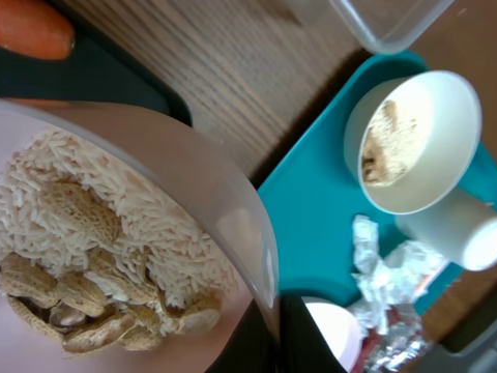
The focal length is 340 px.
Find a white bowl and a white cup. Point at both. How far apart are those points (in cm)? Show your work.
White bowl: pixel (436, 91), depth: about 26.9 cm
White cup: pixel (459, 227), depth: about 29.8 cm
Gap across the image: about 11.8 cm
Depth gap = 29.8 - 26.9 = 2.9 cm
Total distance = sqrt(gap across the image^2 + depth gap^2) = sqrt(11.8^2 + 2.9^2) = 12.2 cm
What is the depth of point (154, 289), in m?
0.13
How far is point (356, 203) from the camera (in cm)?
33.1
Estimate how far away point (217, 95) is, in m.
0.25
